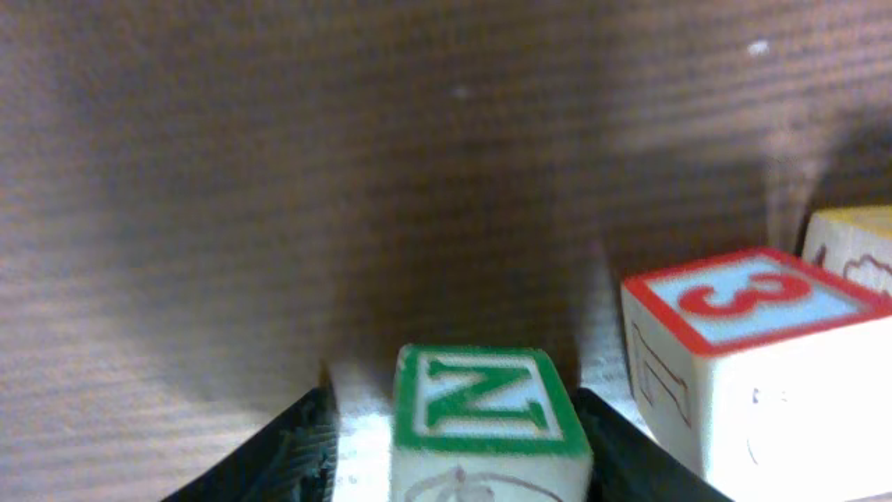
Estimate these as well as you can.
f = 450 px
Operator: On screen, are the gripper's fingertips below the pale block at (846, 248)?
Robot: Yes.
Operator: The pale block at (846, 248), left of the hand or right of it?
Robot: To line up with the pale block at (846, 248), the gripper must shift right.
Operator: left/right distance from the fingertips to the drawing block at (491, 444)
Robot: Laterally, the drawing block at (491, 444) lies away from the gripper tips by 0.7 centimeters right.
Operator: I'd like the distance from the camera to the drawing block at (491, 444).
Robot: The distance between the lens and the drawing block at (491, 444) is 6.8 centimeters.
